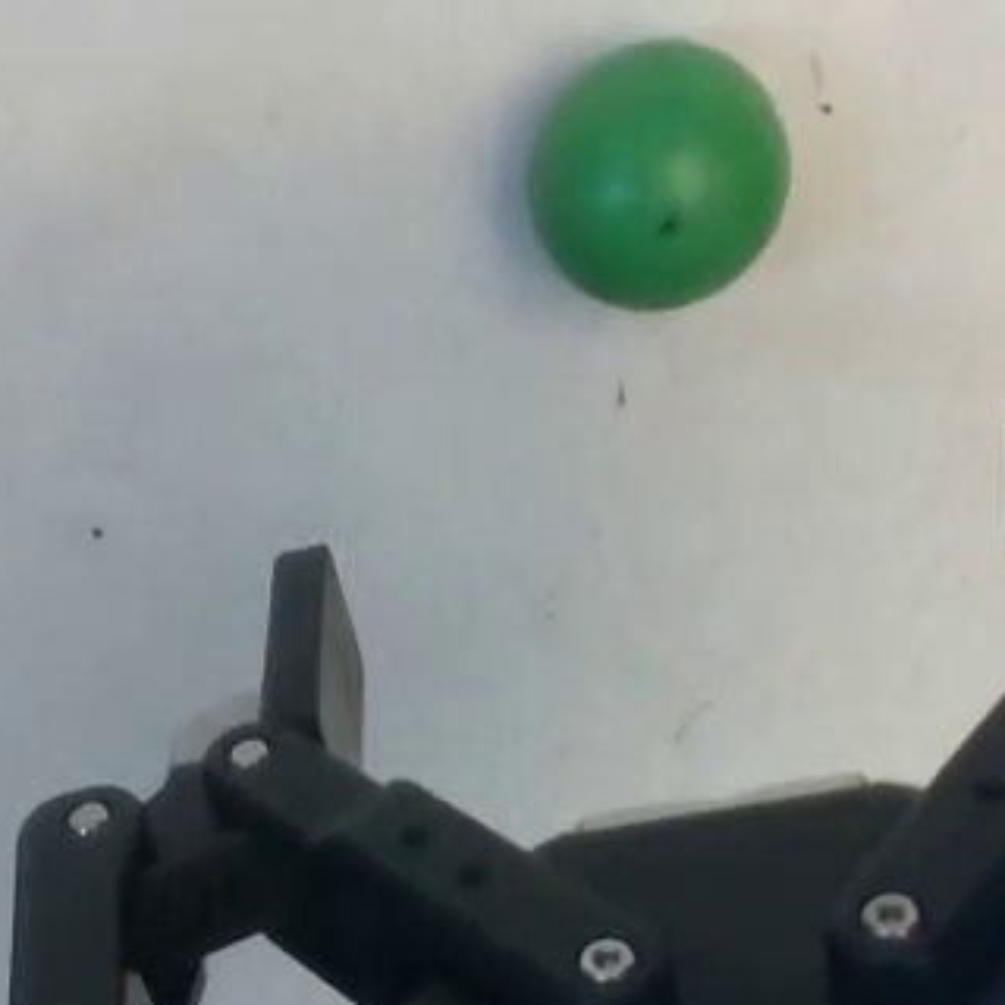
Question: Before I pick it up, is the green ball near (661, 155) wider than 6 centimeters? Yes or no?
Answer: no

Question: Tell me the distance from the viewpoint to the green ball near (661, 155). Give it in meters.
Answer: 0.305 meters

